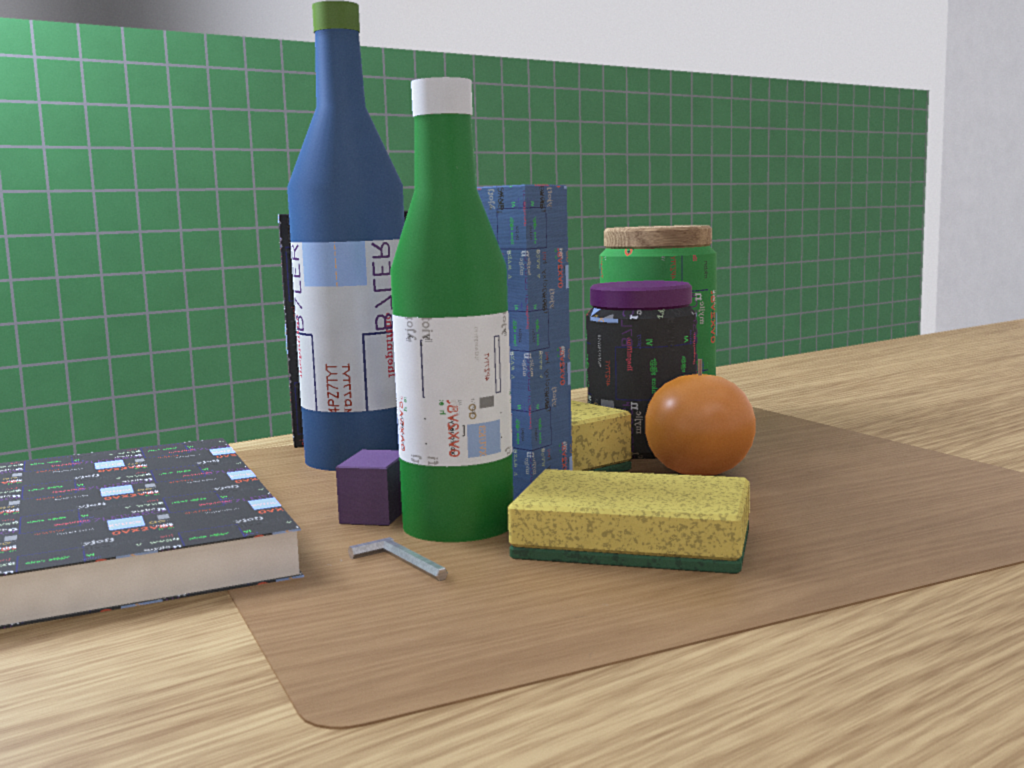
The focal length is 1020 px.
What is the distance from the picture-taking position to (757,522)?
538 millimetres

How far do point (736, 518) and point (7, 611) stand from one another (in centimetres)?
31.6

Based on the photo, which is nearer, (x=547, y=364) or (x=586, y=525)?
(x=586, y=525)

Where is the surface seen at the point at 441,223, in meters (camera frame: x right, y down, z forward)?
(-0.035, -0.079, 0.501)

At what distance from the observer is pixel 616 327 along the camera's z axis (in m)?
0.67

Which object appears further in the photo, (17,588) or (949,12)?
(949,12)

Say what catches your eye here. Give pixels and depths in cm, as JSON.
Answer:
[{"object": "hex key", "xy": [399, 554], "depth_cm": 49.2}, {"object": "jar", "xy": [638, 347], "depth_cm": 66.4}]

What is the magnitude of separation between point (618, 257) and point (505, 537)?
0.938 ft

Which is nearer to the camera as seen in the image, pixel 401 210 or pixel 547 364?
pixel 547 364

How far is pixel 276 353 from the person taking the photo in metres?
1.17

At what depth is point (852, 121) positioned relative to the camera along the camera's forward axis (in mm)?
1718

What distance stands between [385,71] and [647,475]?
0.82m

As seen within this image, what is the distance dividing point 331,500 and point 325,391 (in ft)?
0.30

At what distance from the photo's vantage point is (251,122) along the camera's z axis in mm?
1118

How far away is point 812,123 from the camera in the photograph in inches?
65.34

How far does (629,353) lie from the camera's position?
0.67 metres

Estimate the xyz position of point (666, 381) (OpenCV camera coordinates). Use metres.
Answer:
(0.101, -0.002, 0.669)

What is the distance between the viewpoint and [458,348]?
1.652ft
